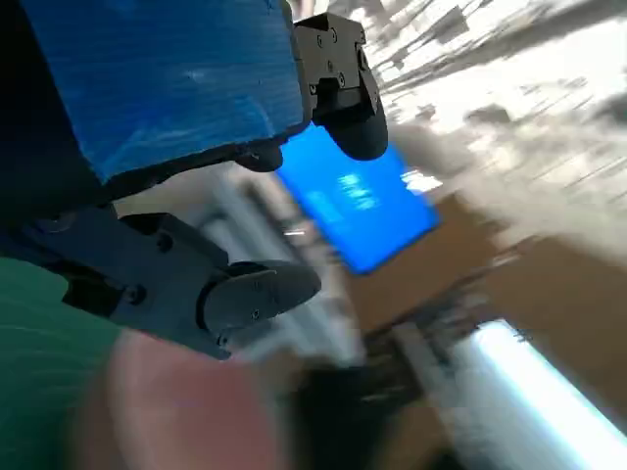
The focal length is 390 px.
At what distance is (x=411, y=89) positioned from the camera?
4.263 metres

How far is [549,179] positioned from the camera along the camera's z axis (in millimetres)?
3911

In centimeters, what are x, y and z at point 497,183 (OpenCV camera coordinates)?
(203.9, -59.5, 421.5)

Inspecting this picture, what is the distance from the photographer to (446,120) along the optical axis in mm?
4218

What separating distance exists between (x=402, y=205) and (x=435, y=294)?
6.653 ft

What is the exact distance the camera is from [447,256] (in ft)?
10.679

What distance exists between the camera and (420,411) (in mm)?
2732

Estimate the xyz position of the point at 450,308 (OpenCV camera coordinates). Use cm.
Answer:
(112.7, 58.4, 313.3)

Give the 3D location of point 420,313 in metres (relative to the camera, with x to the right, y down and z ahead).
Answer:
(0.897, 0.631, 3.171)

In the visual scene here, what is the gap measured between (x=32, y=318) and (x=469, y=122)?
4496 millimetres

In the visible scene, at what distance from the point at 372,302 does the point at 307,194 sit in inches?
87.08

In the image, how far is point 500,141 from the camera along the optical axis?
4118 mm

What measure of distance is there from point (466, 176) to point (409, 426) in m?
2.767

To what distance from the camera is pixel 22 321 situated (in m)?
0.309

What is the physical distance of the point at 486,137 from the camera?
4151 mm

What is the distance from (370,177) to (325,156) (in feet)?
0.578

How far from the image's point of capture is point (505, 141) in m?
4.100
